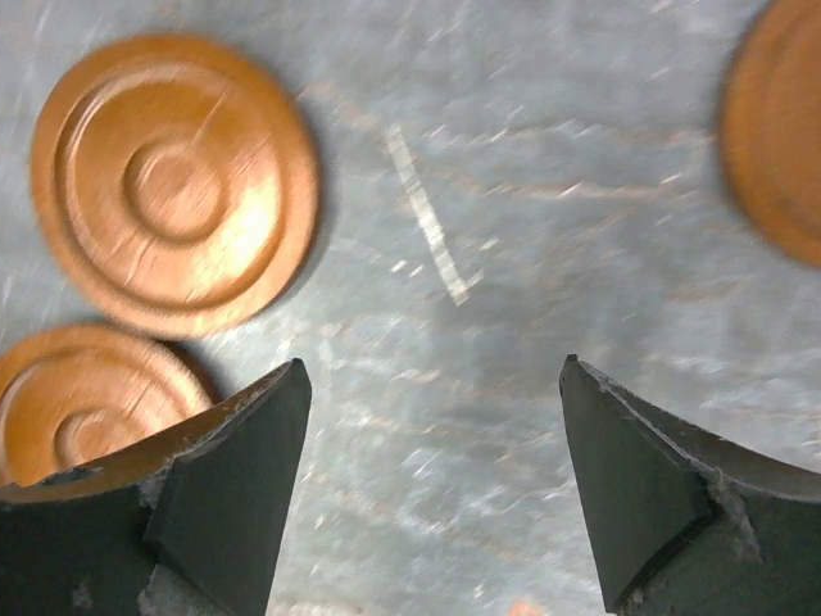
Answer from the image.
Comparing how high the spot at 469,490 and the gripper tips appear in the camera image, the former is lower.
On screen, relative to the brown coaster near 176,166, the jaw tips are lower.
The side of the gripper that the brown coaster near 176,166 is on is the left.
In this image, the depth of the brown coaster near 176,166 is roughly 20.6 centimeters.
